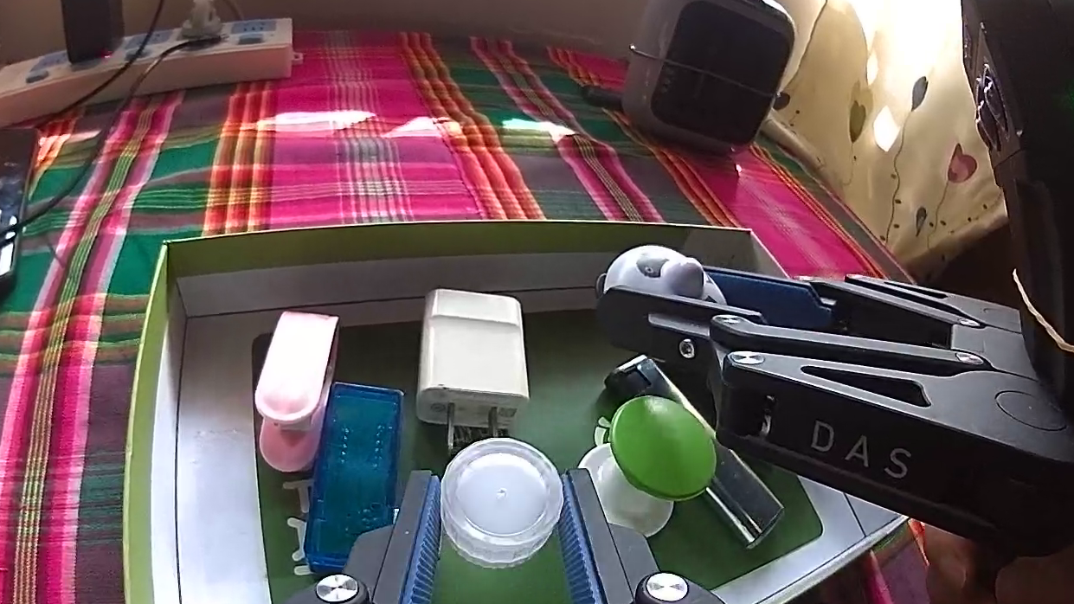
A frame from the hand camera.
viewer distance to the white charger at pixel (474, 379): 15.6 cm
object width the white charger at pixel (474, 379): 3.2 cm
